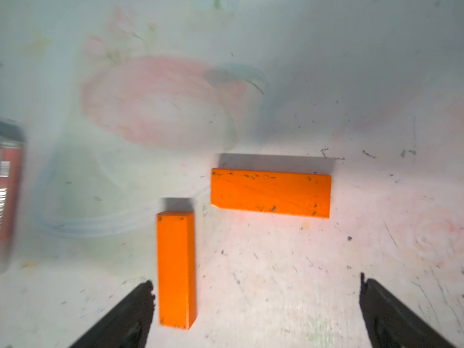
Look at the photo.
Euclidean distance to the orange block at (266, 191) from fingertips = 7.1 centimeters
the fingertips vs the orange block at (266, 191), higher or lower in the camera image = lower
